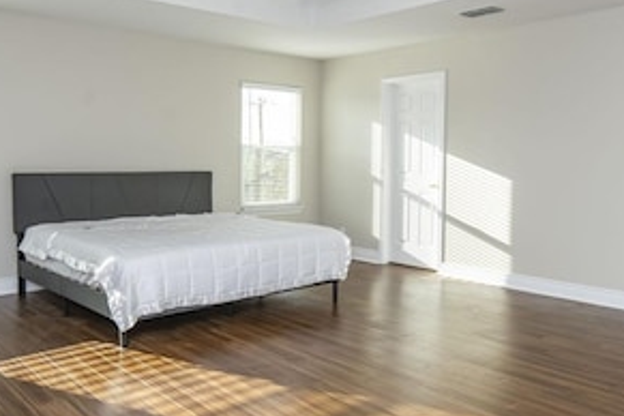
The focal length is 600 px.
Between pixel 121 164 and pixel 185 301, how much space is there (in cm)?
247

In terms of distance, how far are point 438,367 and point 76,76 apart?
4324 millimetres

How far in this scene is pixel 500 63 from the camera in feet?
19.7

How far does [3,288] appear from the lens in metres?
5.50

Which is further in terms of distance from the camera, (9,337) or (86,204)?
(86,204)

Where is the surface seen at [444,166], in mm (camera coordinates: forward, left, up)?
(6577, -1450, 467)

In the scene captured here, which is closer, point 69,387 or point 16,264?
point 69,387

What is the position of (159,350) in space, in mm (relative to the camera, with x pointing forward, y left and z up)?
(4024, 1007, -936)

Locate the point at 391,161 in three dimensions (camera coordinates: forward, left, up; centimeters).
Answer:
(725, -95, 57)

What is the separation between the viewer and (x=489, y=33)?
607 centimetres

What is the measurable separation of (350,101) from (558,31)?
8.89 ft

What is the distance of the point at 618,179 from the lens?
522 cm

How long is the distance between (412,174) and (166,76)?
9.80 feet

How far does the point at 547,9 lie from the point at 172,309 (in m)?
3.97

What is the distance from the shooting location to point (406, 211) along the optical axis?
716 cm

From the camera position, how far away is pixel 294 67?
7629mm

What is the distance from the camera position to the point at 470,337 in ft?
14.2

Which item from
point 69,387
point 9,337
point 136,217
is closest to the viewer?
point 69,387

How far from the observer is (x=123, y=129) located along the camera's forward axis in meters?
6.15

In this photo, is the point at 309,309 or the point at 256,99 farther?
the point at 256,99

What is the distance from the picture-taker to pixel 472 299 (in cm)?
551

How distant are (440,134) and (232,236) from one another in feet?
9.51

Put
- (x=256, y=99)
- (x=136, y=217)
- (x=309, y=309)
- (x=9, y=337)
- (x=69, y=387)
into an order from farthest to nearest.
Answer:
(x=256, y=99) > (x=136, y=217) > (x=309, y=309) > (x=9, y=337) > (x=69, y=387)
